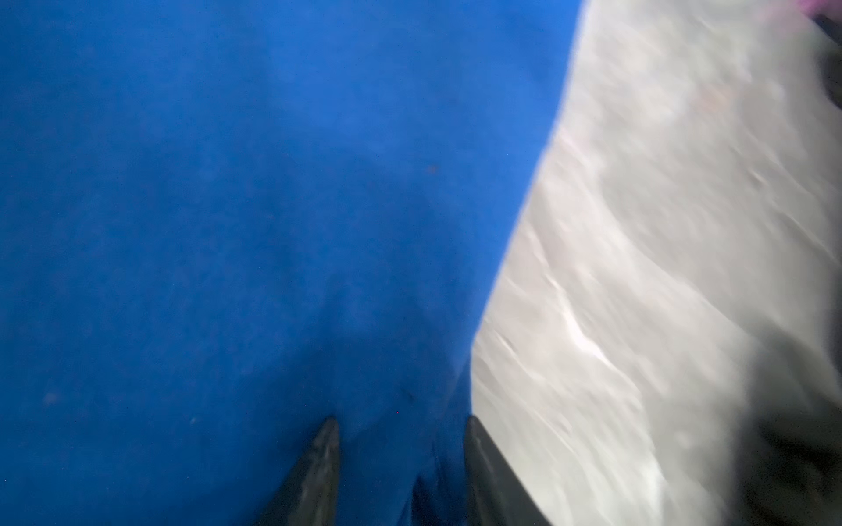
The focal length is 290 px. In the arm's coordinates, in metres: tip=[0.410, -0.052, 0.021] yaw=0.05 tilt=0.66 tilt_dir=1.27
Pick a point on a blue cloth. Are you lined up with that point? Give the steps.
Blue cloth: at (267, 168)
Going straight down, the gripper lands at: (401, 431)
Gap right in the picture ~ -0.044 m
Gap up in the picture ~ 0.079 m
Picture right, in the arm's axes = (cos(yaw), sin(yaw)) = (cos(0.05), sin(0.05)) = (0.999, 0.050)
Picture up, in the arm's axes = (-sin(yaw), cos(yaw)) = (-0.050, 0.999)
Move = gap right * picture right + gap up * picture up = -0.044 * (0.999, 0.050) + 0.079 * (-0.050, 0.999) = (-0.048, 0.077) m
Target = tip + move = (0.410, -0.052) + (-0.048, 0.077) = (0.362, 0.025) m
Length of the move = sqrt((-0.048)**2 + 0.077**2) = 0.091 m
Lined up (within 0.02 m)? 0.091 >= 0.02, so no
